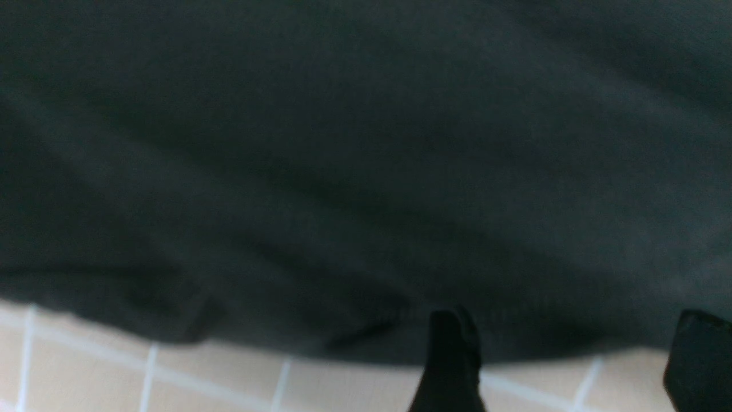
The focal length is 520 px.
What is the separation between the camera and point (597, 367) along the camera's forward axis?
0.161 meters

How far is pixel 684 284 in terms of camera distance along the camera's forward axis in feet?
0.485

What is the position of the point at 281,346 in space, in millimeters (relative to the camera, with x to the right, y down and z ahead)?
(-32, 44, 175)

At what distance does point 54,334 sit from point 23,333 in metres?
0.013

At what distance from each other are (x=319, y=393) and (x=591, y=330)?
91mm

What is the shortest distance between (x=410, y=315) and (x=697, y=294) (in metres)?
0.082

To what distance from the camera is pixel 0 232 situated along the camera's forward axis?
17.8cm

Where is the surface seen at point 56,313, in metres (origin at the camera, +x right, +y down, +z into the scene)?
(-0.114, 0.035, 0.185)

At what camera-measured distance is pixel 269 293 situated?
6.61 inches

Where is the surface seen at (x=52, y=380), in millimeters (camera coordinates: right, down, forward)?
(-121, 61, 194)

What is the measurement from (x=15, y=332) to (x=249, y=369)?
0.294 feet

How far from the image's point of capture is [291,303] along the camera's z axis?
168mm

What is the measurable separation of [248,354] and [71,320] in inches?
2.57

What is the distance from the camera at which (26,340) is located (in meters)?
0.191

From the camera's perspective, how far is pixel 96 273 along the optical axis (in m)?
0.179

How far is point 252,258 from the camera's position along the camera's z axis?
16.6 cm

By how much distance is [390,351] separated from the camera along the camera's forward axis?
17.0cm

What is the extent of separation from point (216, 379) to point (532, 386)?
107 mm
